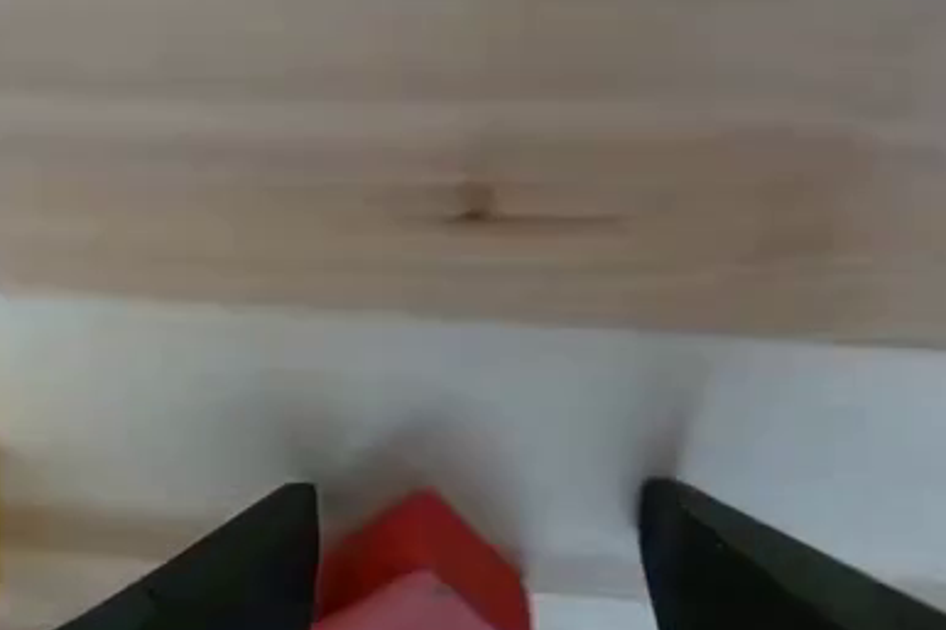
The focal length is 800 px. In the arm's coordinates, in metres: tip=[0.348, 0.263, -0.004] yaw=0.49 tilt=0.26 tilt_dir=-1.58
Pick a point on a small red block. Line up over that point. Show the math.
Small red block: pixel (408, 618)
Spot straight below the gripper: (488, 518)
Offset right in the picture ≈ -0.009 m
Offset up in the picture ≈ -0.006 m
Picture right, in the arm's axes = (cos(yaw), sin(yaw)) = (cos(0.49), sin(0.49)) = (0.882, 0.471)
Picture up, in the arm's axes = (-sin(yaw), cos(yaw)) = (-0.471, 0.882)
Move = offset right × picture right + offset up × picture up = -0.009 × (0.882, 0.471) + (-0.006) × (-0.471, 0.882) = (-0.005, -0.010) m
New position = tip + move = (0.348, 0.263) + (-0.005, -0.010) = (0.343, 0.253) m
Distance to move = √((-0.005)² + (-0.010)²) = 0.011 m
Lined up before the move (within 0.02 m)? 0.011 < 0.02, so yes
